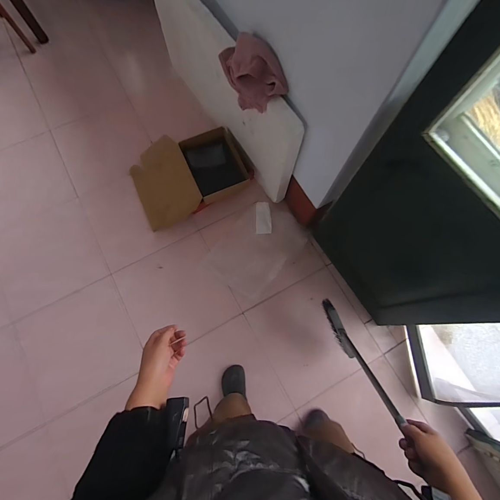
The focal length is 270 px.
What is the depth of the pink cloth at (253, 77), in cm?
105.9
